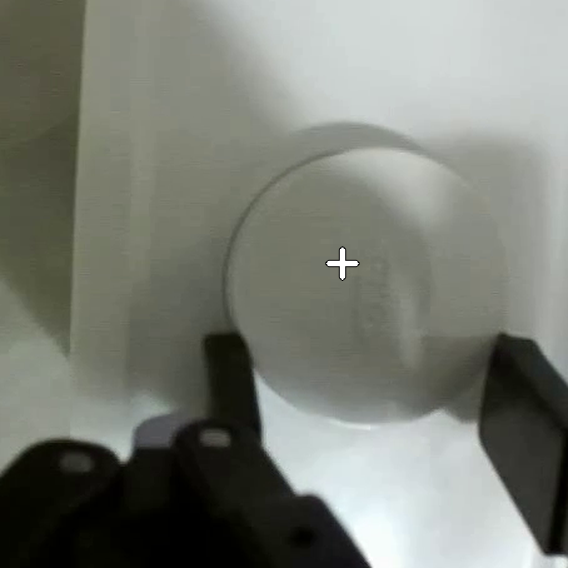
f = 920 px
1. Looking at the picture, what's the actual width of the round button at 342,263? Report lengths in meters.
0.048 metres
